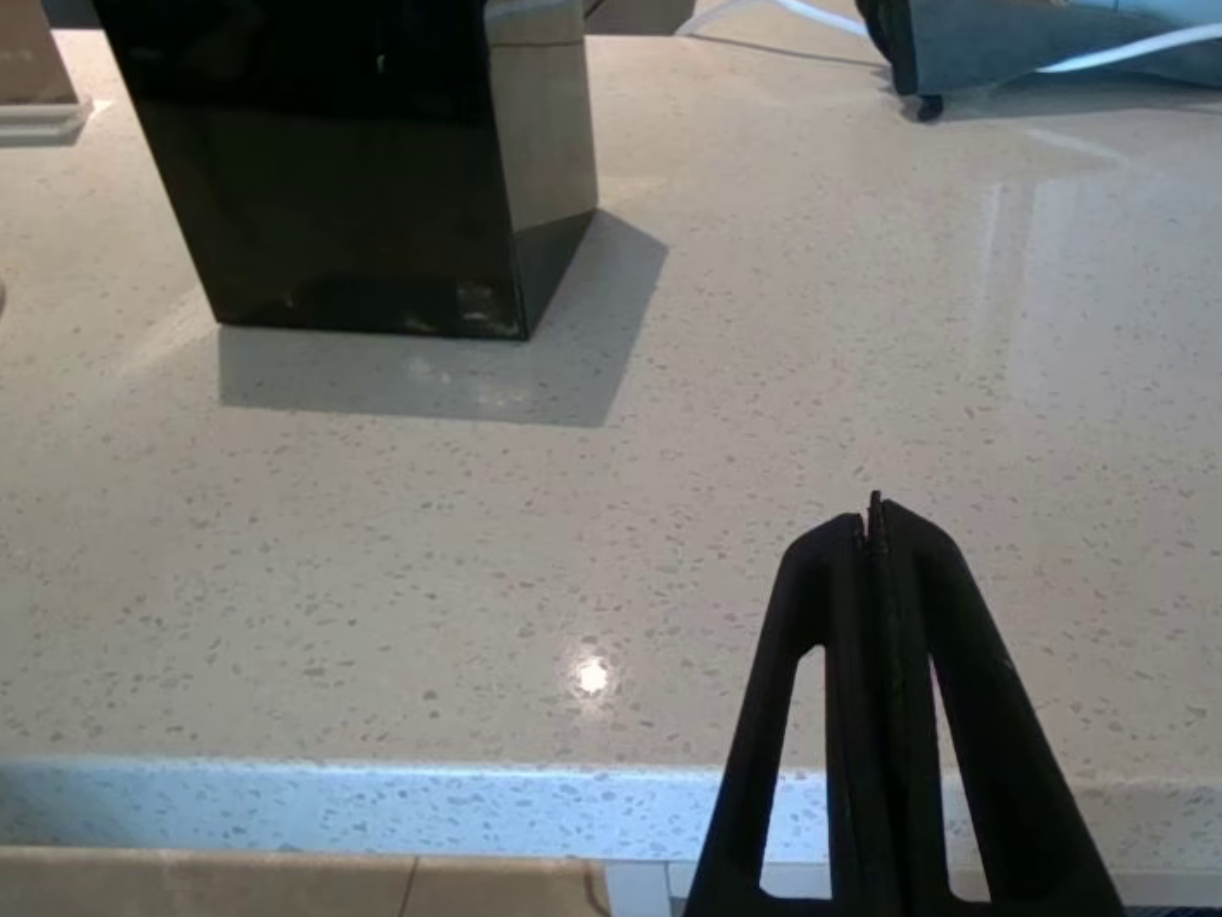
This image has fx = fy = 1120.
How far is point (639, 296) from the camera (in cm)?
44.1
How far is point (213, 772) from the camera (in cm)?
26.9
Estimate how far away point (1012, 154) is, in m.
0.549
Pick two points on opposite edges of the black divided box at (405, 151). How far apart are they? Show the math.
Physical size ≈ 16.2 cm
Opposite edges: (152, 151), (592, 151)
Size in pixels = 592 - 152 = 440 px
